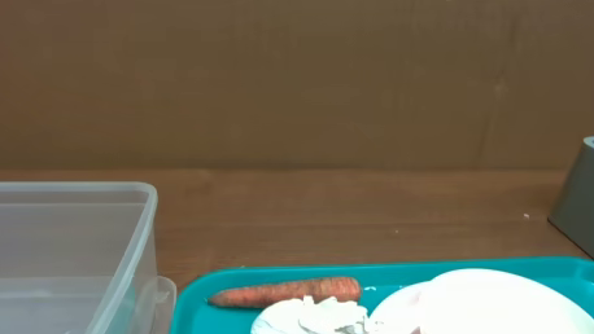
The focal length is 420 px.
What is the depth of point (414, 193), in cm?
56.0
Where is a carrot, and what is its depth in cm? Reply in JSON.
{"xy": [253, 297], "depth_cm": 34.9}
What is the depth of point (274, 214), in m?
0.501
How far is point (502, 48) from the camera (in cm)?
55.5
